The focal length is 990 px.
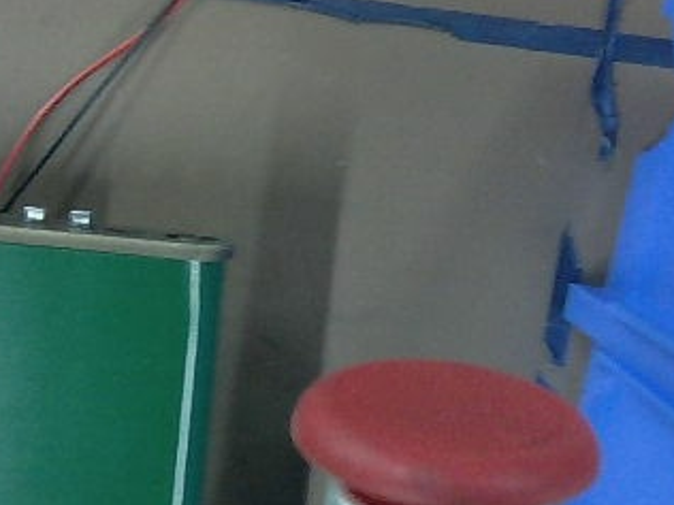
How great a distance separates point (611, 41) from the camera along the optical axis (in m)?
0.36

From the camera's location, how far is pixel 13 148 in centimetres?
36.2

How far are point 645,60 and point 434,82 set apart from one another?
0.253 feet

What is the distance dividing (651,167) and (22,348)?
21.8cm

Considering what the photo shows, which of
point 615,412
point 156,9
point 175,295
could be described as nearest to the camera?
point 175,295

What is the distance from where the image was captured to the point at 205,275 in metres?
0.30

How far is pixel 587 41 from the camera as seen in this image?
36.5cm

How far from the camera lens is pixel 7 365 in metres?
0.30

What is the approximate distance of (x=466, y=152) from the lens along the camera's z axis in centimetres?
37.0

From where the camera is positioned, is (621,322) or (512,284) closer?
(621,322)

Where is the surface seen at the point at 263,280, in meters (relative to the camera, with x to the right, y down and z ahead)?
(-0.028, 0.010, 0.373)

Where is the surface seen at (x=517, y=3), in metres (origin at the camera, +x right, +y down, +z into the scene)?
(0.065, -0.089, 0.363)

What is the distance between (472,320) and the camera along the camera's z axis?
0.38 metres

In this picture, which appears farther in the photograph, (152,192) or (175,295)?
(152,192)

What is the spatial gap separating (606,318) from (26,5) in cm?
23.0

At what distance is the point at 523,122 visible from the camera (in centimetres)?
36.9

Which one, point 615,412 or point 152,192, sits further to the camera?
point 152,192

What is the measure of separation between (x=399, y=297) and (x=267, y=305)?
50 mm

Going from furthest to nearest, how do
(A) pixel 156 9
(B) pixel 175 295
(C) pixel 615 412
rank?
(A) pixel 156 9 > (C) pixel 615 412 > (B) pixel 175 295

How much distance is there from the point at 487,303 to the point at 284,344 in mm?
79

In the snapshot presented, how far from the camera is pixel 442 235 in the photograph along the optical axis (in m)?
0.37

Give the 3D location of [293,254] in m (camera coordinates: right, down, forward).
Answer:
(-0.016, 0.001, 0.372)

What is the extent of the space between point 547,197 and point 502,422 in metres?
0.25
